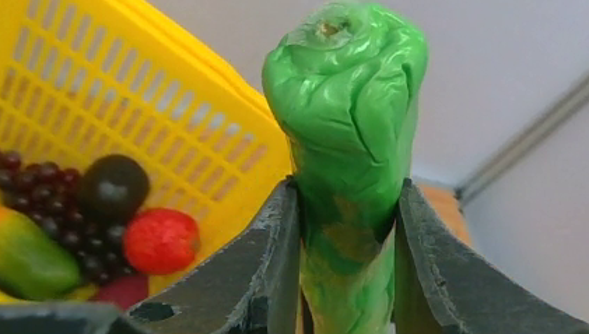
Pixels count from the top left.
Out of point (237, 288) and point (547, 267), which one is the farther away?
[1] point (237, 288)
[2] point (547, 267)
2
Out of point (396, 97) and point (440, 196), which one is the farther away?
[1] point (396, 97)
[2] point (440, 196)
2
Out of point (452, 301) and point (213, 178), which one is the farther away?
[1] point (452, 301)
[2] point (213, 178)
2
Find the depth of point (242, 164).
[1] 345 mm
[2] 567 mm
2
How far apart, point to point, are point (213, 178) and point (396, 97)?
[1] 903 mm
[2] 498 mm
[3] 1639 mm
[4] 2975 mm
2
